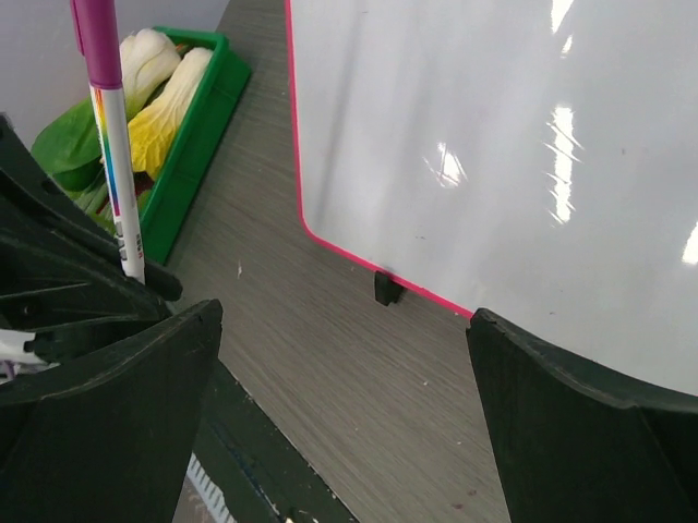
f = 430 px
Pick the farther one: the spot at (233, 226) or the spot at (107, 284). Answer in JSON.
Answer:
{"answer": "spot at (233, 226)"}
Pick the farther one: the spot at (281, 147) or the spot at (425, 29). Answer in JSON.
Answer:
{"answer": "spot at (281, 147)"}
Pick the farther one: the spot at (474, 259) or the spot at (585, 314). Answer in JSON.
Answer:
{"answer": "spot at (474, 259)"}
